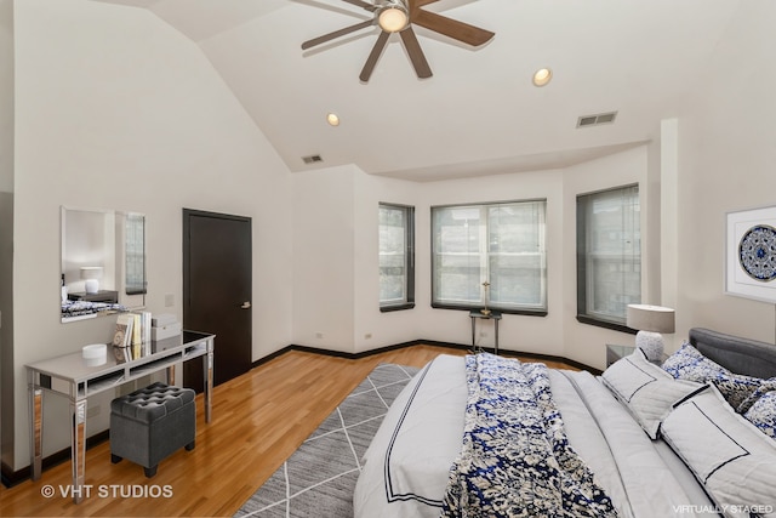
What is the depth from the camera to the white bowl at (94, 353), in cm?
209.0
